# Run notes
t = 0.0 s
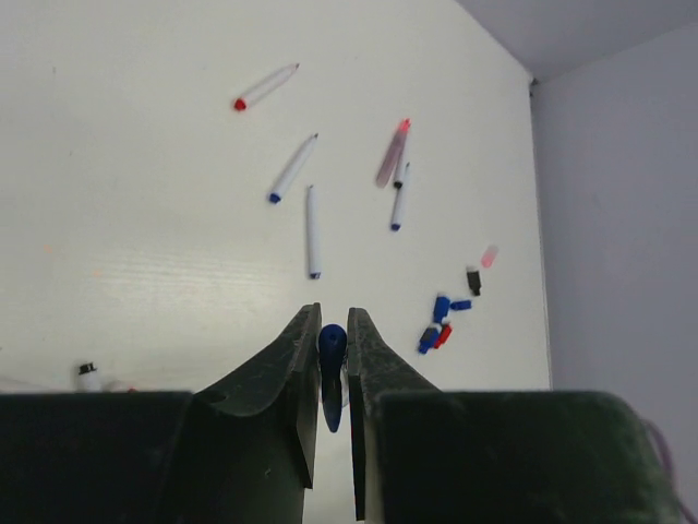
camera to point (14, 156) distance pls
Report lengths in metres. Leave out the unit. 0.240
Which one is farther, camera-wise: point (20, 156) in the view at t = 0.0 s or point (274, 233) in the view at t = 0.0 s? point (274, 233) in the view at t = 0.0 s
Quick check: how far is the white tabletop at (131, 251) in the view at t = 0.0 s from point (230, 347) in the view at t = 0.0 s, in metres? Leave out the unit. 0.098
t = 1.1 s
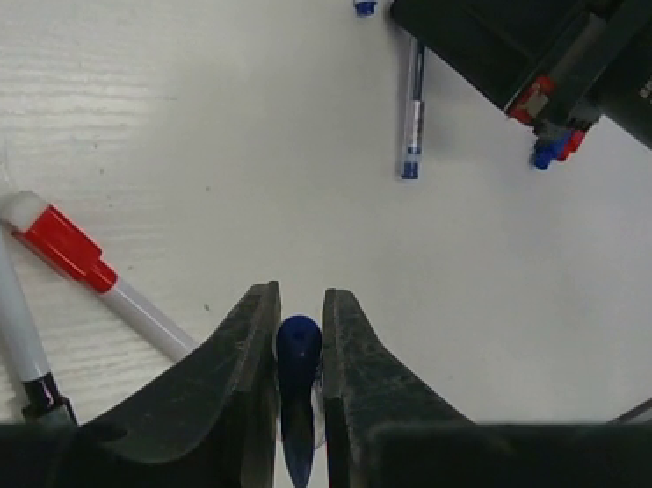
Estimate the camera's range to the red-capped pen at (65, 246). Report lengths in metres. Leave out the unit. 0.214
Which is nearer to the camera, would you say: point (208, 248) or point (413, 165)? point (208, 248)
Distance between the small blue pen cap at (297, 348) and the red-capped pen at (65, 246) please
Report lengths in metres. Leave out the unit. 0.119
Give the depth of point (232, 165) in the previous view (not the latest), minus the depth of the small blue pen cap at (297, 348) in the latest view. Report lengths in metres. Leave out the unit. 0.213
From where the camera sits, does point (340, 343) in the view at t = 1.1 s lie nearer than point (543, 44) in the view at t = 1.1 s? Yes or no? Yes
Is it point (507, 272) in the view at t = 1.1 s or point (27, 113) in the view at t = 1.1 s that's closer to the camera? point (27, 113) in the view at t = 1.1 s
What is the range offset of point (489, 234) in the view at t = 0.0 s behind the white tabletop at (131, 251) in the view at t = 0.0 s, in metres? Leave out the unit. 0.340
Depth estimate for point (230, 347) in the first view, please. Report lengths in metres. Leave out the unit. 0.319
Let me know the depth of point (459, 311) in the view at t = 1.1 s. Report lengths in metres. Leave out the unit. 0.375
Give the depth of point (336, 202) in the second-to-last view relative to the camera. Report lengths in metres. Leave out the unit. 0.411
